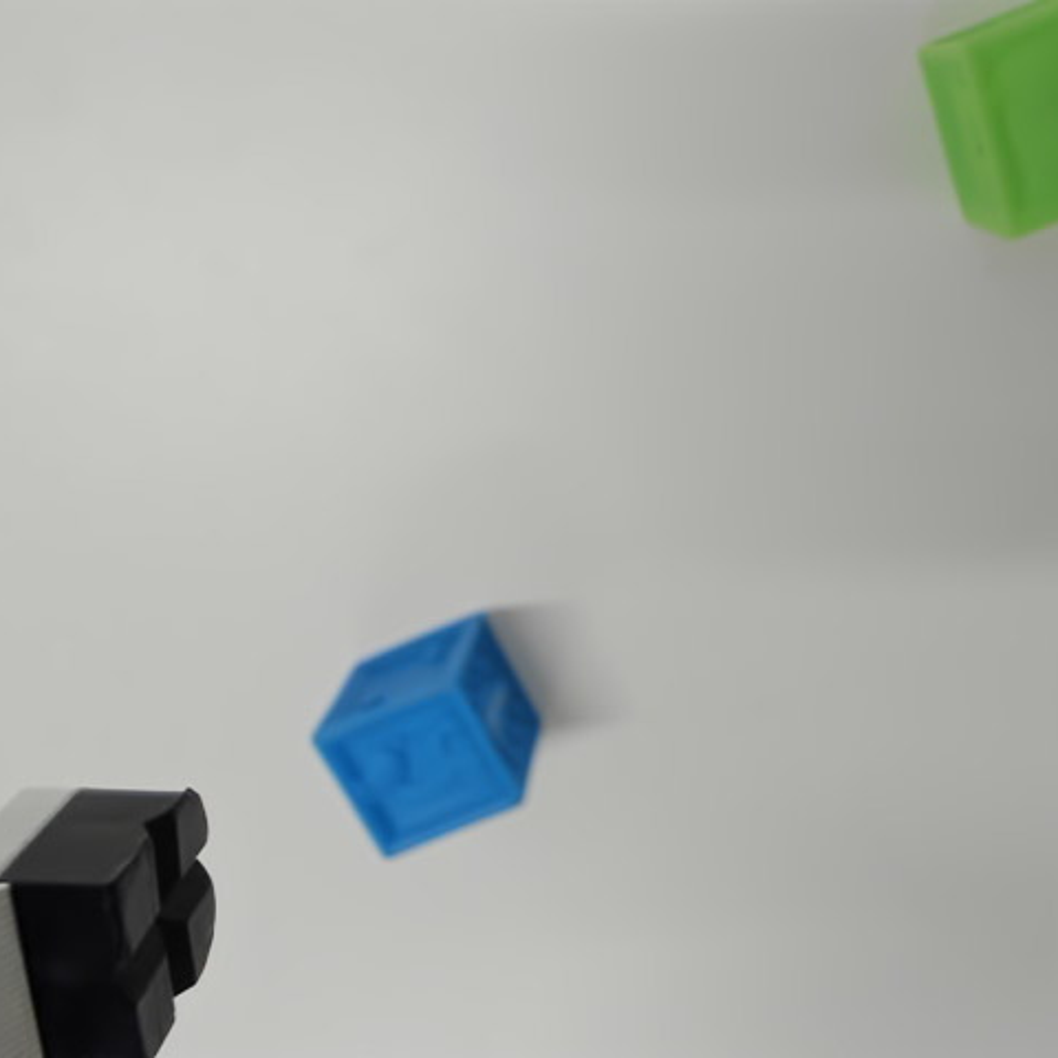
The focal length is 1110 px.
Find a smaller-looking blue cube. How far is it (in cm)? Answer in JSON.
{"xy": [428, 732], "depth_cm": 37.5}
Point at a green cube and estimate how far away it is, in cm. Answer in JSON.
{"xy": [1056, 98], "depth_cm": 29.9}
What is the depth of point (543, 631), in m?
0.416
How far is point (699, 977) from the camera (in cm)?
47.2
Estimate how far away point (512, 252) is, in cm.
36.7
